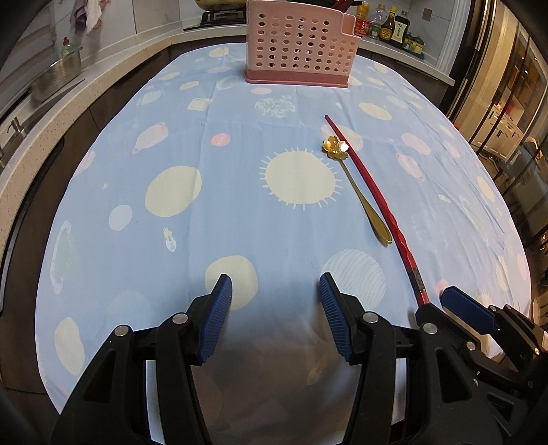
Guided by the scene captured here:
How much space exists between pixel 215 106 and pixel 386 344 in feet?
0.916

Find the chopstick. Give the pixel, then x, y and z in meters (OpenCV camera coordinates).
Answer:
(373, 191), at (0.087, -0.027, 0.172)

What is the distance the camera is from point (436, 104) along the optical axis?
29.42 inches

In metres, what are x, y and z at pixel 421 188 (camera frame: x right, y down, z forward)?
(0.156, -0.036, 0.184)

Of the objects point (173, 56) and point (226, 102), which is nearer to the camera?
point (226, 102)

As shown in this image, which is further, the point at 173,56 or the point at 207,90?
the point at 173,56

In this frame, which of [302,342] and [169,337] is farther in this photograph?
[302,342]

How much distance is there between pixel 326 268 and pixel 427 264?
0.093 metres

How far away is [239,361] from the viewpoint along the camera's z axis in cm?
9.9

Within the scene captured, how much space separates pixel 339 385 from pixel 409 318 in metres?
0.067

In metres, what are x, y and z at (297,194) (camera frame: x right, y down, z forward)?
(0.018, -0.021, 0.163)

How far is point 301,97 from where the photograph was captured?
0.257m

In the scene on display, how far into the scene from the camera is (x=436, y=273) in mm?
134

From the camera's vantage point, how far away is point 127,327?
0.215 feet

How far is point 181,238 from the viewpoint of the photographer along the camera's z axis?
0.136 metres

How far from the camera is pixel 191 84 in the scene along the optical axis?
0.895 ft

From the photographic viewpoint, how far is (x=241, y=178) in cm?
16.9

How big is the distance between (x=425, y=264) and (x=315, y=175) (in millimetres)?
121
